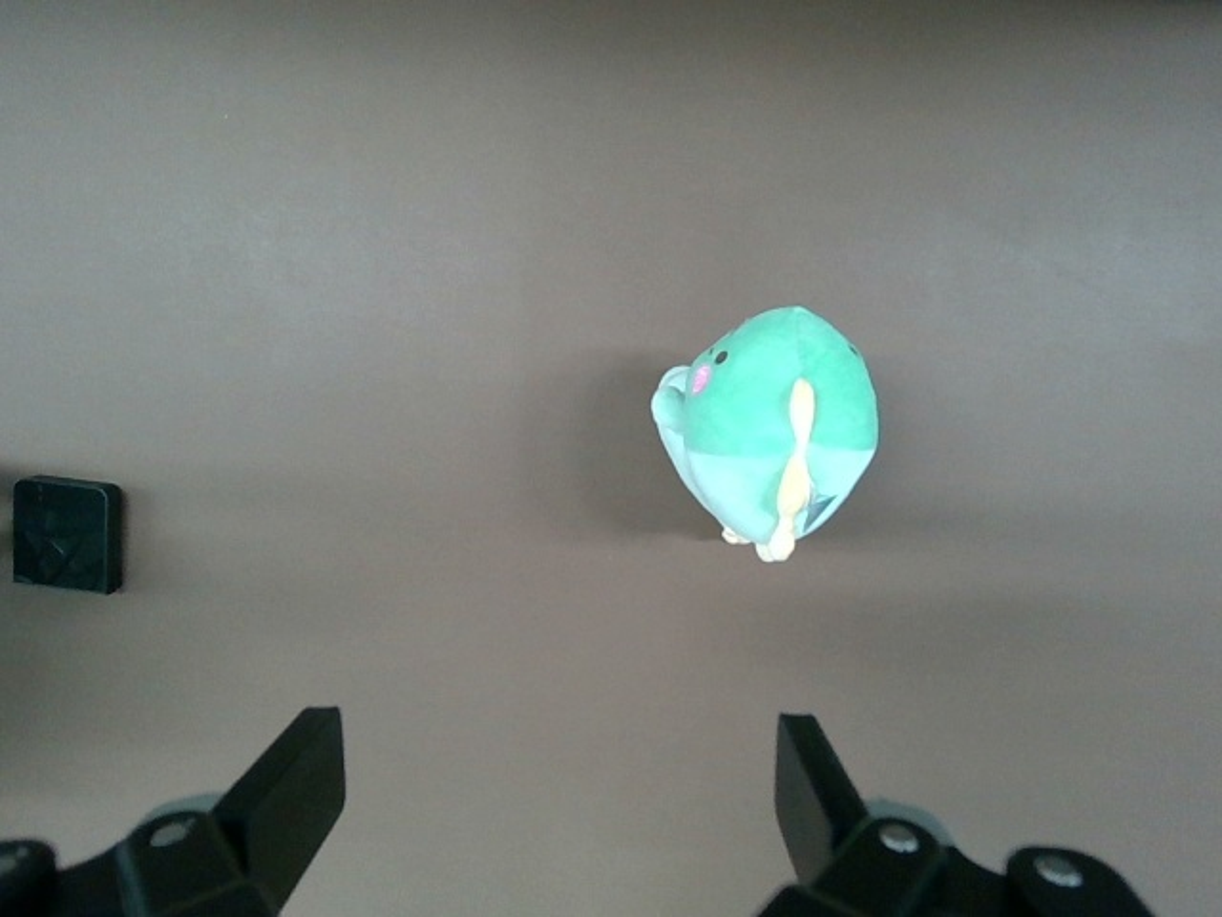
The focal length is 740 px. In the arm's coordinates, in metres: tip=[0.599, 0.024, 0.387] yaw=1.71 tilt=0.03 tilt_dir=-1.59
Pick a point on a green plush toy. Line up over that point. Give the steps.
Green plush toy: pixel (770, 421)
Going straight down, the gripper lands at: (613, 483)
Gap right in the image ≈ 0.083 m
Gap up in the image ≈ 0.055 m
Image right, in the arm's axes = (cos(yaw), sin(yaw)) = (cos(1.71), sin(1.71)) = (-0.139, 0.990)
Image up, in the arm's axes = (-sin(yaw), cos(yaw)) = (-0.990, -0.139)
Move = gap right × image right + gap up × image up = 0.083 × (-0.139, 0.990) + 0.055 × (-0.990, -0.139) = (-0.066, 0.075) m
New position = tip + move = (0.599, 0.024) + (-0.066, 0.075) = (0.533, 0.099) m
Distance to move = √((-0.066)² + 0.075²) = 0.100 m
Lined up to begin with (within 0.02 m)? 0.100 ≥ 0.02, so no
